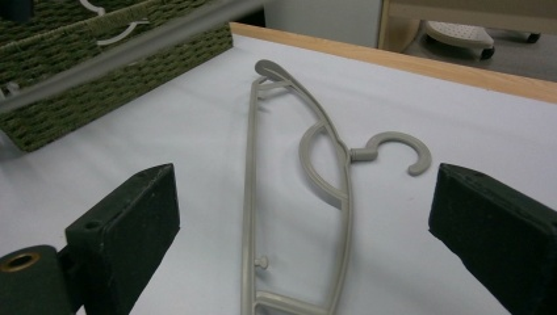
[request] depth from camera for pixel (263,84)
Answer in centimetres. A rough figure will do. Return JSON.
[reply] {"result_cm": 40}
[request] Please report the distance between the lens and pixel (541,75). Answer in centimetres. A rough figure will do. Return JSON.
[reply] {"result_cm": 138}
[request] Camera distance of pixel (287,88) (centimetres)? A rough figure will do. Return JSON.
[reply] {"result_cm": 42}
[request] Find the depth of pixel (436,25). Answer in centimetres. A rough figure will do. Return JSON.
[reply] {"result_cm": 165}
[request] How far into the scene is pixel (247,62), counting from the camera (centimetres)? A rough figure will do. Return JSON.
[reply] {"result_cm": 50}
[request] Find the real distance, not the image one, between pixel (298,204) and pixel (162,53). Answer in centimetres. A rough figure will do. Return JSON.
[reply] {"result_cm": 35}
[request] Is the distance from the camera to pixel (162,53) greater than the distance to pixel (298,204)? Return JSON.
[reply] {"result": true}
